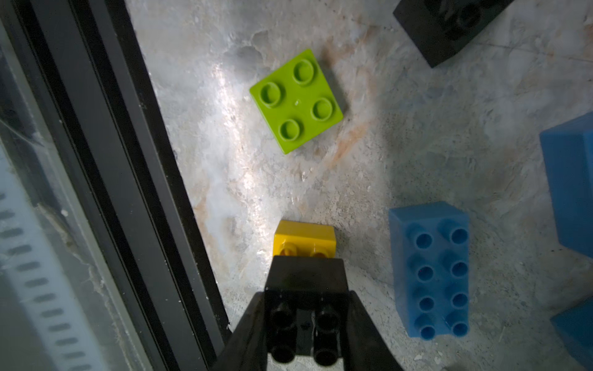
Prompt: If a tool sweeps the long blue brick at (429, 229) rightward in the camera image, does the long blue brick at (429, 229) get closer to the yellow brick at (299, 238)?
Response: no

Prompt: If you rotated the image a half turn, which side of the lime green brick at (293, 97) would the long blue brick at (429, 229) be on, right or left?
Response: left

